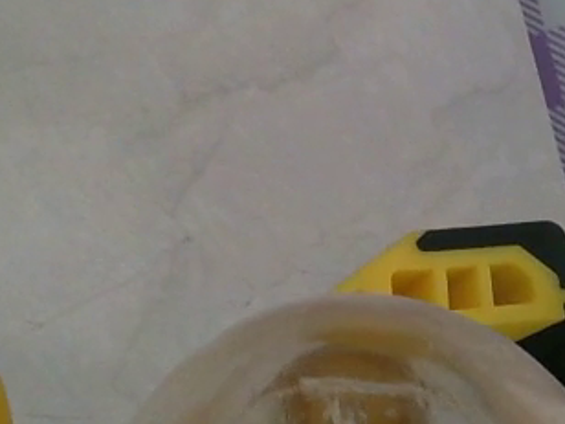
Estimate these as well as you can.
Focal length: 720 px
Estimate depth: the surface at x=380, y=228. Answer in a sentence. The depth is 20.6 inches.
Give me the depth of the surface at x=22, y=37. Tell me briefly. About 14.1 inches.
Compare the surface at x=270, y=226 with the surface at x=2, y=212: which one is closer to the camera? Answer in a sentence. The surface at x=2, y=212 sits closer.
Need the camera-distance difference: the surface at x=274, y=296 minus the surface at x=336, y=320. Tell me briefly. About 13.8 inches further away.
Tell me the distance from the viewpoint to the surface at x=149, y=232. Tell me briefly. Somewhere near 15.4 inches.
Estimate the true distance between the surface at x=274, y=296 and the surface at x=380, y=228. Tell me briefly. approx 4.5 inches
